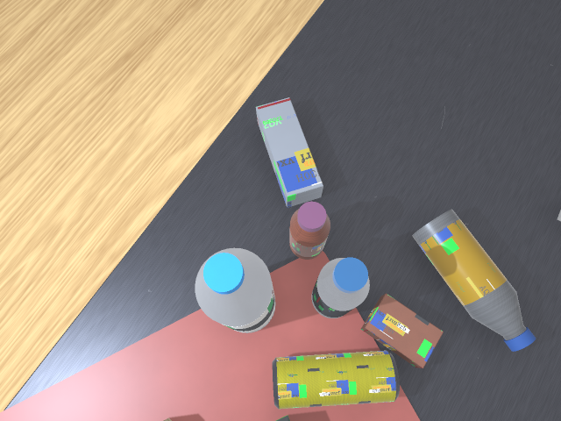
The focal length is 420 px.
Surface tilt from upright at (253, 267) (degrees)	27°
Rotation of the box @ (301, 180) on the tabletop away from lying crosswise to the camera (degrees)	72°
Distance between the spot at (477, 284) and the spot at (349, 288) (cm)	19.6 centimeters
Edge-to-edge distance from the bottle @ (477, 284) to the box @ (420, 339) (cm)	4.1 centimeters
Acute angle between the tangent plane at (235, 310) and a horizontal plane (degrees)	63°
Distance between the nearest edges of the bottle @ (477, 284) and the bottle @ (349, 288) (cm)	9.9 centimeters
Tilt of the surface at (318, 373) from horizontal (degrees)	18°
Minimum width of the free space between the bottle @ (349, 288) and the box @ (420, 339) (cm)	2.3 centimeters
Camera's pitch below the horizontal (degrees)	71°
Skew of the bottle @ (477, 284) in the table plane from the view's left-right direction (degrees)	59°
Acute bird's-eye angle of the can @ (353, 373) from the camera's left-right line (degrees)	3°
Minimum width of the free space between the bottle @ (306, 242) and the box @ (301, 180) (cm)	3.1 centimeters
